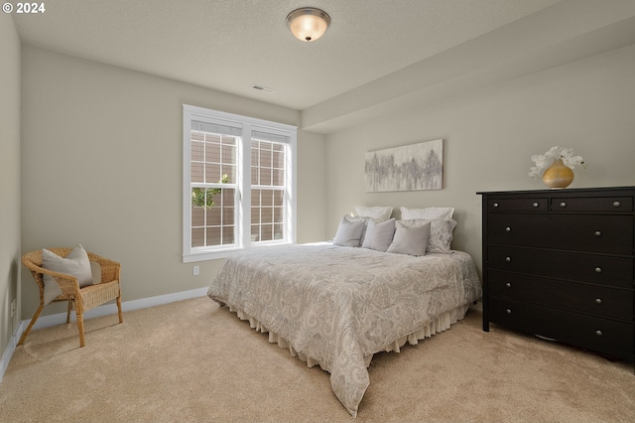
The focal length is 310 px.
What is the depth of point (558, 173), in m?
2.562
